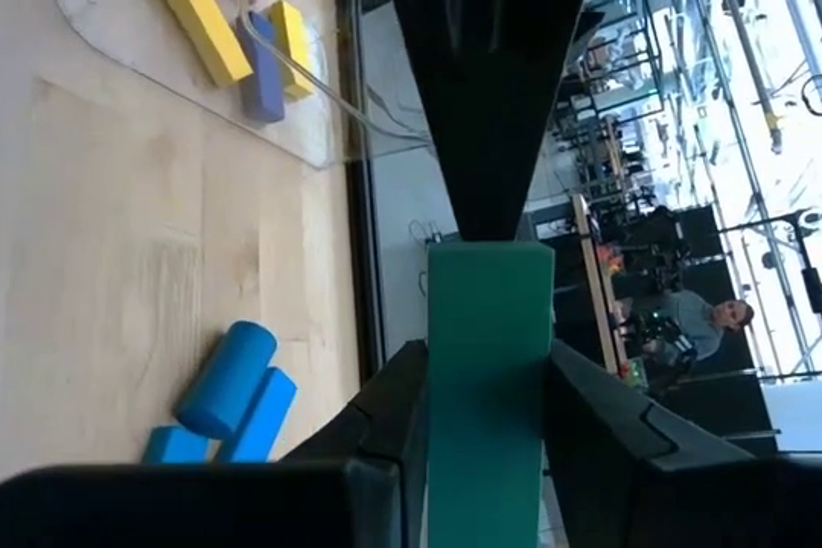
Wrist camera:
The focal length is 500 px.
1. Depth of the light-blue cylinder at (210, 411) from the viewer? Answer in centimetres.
It's 24.9 cm away.
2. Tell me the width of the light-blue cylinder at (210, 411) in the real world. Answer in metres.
Somewhere near 0.028 m.
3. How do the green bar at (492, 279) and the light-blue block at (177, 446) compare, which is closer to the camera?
I'd say the green bar.
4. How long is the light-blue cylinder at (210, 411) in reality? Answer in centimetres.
Roughly 6.6 cm.
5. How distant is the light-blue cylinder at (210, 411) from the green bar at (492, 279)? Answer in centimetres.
Around 20.9 cm, point to point.
